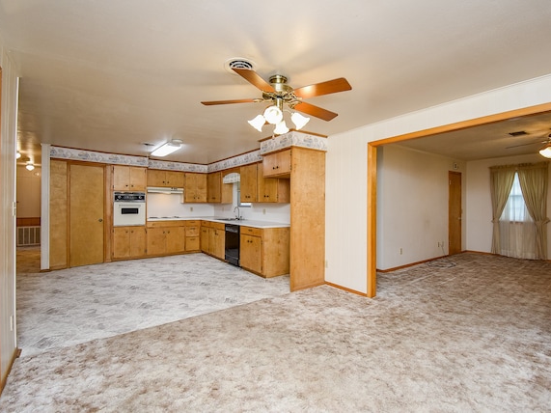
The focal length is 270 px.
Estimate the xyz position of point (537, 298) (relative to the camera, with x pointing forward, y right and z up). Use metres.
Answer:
(3.55, 3.57, -1.26)

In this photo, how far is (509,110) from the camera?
2.44m

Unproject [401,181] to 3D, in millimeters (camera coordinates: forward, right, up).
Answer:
(5457, 2596, 499)

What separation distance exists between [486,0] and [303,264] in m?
3.47

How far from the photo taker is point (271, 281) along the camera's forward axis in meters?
4.57

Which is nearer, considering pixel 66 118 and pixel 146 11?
pixel 146 11

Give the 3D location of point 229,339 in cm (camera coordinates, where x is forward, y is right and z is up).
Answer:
(263, -44, -127)

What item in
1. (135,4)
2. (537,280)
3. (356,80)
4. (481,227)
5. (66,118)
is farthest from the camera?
(481,227)

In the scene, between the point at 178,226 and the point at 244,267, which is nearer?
the point at 244,267

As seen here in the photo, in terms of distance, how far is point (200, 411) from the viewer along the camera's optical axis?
172 centimetres

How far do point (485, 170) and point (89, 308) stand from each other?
8.60 meters

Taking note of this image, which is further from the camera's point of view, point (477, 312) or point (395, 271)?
point (395, 271)

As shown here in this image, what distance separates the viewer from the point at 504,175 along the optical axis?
20.6 ft

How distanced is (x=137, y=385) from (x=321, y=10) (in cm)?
273

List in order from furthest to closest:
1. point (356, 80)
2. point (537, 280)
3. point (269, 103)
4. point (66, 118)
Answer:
point (537, 280) > point (66, 118) > point (269, 103) > point (356, 80)

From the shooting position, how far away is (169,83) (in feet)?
8.33

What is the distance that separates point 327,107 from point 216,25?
163 centimetres

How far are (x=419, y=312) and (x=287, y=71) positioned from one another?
3058 mm

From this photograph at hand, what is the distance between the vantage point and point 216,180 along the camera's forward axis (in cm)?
708

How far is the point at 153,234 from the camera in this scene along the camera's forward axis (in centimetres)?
659

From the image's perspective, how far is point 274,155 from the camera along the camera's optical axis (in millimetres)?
4540

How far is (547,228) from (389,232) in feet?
12.4

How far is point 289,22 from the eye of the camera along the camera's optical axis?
1.65 metres
